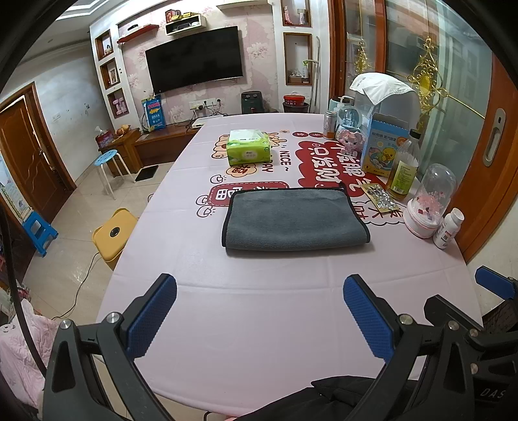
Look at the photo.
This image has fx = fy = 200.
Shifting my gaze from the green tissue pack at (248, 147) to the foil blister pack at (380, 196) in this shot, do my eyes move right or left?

Right

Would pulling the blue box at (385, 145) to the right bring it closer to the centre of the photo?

No

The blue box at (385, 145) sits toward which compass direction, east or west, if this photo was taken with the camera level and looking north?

East

